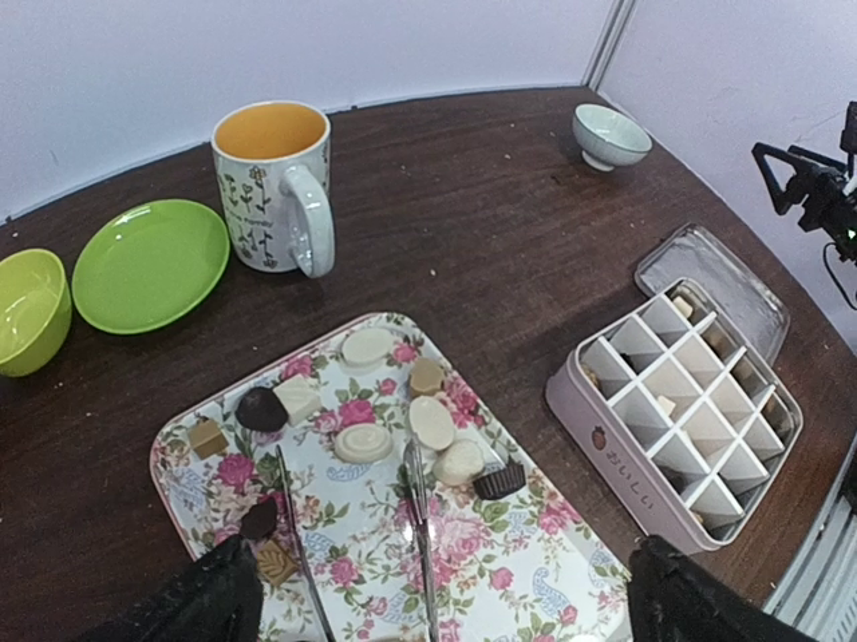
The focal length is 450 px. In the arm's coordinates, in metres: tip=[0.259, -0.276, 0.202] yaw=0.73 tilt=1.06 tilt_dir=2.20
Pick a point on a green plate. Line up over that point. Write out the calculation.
Green plate: pixel (156, 260)
Spot straight below the gripper: (389, 596)
Error right in the picture: about -0.229 m
Error up in the picture: about 0.241 m
Picture right, in the arm's axes = (cos(yaw), sin(yaw)) = (cos(0.73), sin(0.73)) = (0.745, 0.667)
Picture up, in the arm's axes = (-sin(yaw), cos(yaw)) = (-0.667, 0.745)
Move = error right * picture right + error up * picture up = -0.229 * (0.745, 0.667) + 0.241 * (-0.667, 0.745) = (-0.331, 0.027) m
New position = tip + move = (0.259, -0.276) + (-0.331, 0.027) = (-0.072, -0.249) m
Distance to move = sqrt((-0.331)^2 + 0.027^2) = 0.332 m
Lined up before moving (within 0.02 m)? 0.332 >= 0.02, so no
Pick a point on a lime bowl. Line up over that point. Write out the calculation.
Lime bowl: pixel (46, 331)
Spot straight below the gripper: (389, 596)
Error right in the picture: about -0.271 m
Error up in the picture: about 0.131 m
Picture right, in the arm's axes = (cos(yaw), sin(yaw)) = (cos(0.73), sin(0.73)) = (0.745, 0.667)
Picture up, in the arm's axes = (-sin(yaw), cos(yaw)) = (-0.667, 0.745)
Move = error right * picture right + error up * picture up = -0.271 * (0.745, 0.667) + 0.131 * (-0.667, 0.745) = (-0.289, -0.083) m
New position = tip + move = (0.259, -0.276) + (-0.289, -0.083) = (-0.030, -0.359) m
Distance to move = sqrt((-0.289)^2 + (-0.083)^2) = 0.301 m
Lined up before moving (within 0.02 m)? 0.301 >= 0.02, so no
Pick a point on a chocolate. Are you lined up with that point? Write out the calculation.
Chocolate: pixel (260, 411)
Spot straight below the gripper: (389, 596)
Error right in the picture: about -0.092 m
Error up in the picture: about 0.108 m
Picture right, in the arm's axes = (cos(yaw), sin(yaw)) = (cos(0.73), sin(0.73)) = (0.745, 0.667)
Picture up, in the arm's axes = (-sin(yaw), cos(yaw)) = (-0.667, 0.745)
Move = error right * picture right + error up * picture up = -0.092 * (0.745, 0.667) + 0.108 * (-0.667, 0.745) = (-0.141, 0.019) m
New position = tip + move = (0.259, -0.276) + (-0.141, 0.019) = (0.118, -0.257) m
Distance to move = sqrt((-0.141)^2 + 0.019^2) = 0.142 m
Lined up (within 0.02 m)? 0.142 >= 0.02, so no
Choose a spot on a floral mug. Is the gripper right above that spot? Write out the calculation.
Floral mug: pixel (272, 146)
Spot straight below the gripper: (389, 596)
Error right in the picture: about -0.124 m
Error up in the picture: about 0.302 m
Picture right, in the arm's axes = (cos(yaw), sin(yaw)) = (cos(0.73), sin(0.73)) = (0.745, 0.667)
Picture up, in the arm's axes = (-sin(yaw), cos(yaw)) = (-0.667, 0.745)
Move = error right * picture right + error up * picture up = -0.124 * (0.745, 0.667) + 0.302 * (-0.667, 0.745) = (-0.294, 0.142) m
New position = tip + move = (0.259, -0.276) + (-0.294, 0.142) = (-0.035, -0.134) m
Distance to move = sqrt((-0.294)^2 + 0.142^2) = 0.326 m
Lined up (within 0.02 m)? 0.326 >= 0.02, so no
